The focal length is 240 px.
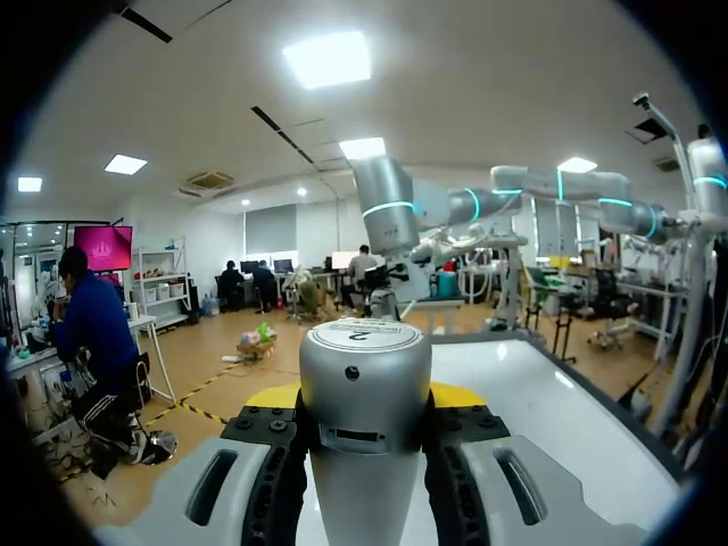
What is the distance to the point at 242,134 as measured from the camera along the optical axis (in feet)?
7.13

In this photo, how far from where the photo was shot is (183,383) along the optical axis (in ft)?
5.41

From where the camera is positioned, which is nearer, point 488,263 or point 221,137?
point 221,137

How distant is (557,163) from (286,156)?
4460 mm

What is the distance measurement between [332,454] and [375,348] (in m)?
0.05

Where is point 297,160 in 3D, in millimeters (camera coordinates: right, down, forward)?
(-1138, -1896, 3328)

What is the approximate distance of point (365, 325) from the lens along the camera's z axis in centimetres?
9.3

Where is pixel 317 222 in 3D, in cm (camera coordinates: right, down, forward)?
(-116.5, -132.6, 520.7)

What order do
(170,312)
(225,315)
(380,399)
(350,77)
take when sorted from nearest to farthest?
(380,399) < (350,77) < (170,312) < (225,315)

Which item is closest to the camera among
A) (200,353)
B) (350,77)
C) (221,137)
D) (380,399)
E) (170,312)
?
(380,399)

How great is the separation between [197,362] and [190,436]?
1417 millimetres

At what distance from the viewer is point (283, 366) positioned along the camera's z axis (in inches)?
89.10

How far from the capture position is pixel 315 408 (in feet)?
0.25

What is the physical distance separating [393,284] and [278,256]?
5.40m

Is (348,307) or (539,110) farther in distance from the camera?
(348,307)

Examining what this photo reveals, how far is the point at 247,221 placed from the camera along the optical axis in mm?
5251

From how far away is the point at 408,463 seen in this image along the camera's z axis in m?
0.08

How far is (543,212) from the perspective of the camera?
3896 millimetres

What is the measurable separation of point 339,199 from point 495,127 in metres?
3.63

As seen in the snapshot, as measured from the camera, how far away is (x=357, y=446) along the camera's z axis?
7.1 cm

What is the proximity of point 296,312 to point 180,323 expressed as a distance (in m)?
2.51

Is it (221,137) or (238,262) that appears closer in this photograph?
(221,137)

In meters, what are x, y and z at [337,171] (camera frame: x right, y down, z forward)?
(-0.571, -1.931, 3.879)
